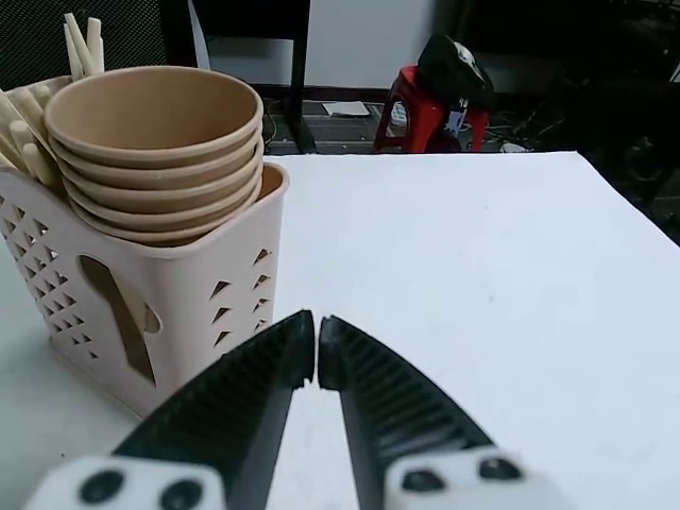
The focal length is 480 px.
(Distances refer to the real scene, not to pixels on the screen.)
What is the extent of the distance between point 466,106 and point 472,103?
1.8 centimetres

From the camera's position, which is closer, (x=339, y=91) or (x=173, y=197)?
(x=173, y=197)

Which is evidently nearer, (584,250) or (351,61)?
(584,250)

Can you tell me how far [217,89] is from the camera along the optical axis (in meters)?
0.19

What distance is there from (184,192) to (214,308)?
53 millimetres

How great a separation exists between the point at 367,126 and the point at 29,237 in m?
1.49

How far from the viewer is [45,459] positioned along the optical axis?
0.857ft

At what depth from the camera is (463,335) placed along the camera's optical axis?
1.114 ft

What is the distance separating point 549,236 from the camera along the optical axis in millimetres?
422

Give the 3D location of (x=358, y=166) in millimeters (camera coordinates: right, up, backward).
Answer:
(24, 79, -482)

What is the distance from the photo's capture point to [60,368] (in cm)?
30.2

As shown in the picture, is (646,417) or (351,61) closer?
(646,417)

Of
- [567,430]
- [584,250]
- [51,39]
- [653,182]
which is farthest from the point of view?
[653,182]

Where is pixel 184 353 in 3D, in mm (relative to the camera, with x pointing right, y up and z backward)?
(-61, -43, -195)

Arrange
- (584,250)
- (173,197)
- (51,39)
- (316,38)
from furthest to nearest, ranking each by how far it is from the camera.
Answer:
(316,38) > (51,39) > (584,250) > (173,197)

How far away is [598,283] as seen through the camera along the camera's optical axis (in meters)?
0.38

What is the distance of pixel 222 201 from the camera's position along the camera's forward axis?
0.540 ft

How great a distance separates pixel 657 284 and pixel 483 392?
0.19 m

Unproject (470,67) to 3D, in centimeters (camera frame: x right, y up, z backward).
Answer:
(28.6, 37.6, -102.4)

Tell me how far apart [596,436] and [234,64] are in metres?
1.46

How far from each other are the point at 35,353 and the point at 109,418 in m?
0.07

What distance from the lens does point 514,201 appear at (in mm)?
455

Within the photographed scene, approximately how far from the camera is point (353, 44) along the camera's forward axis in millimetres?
1539
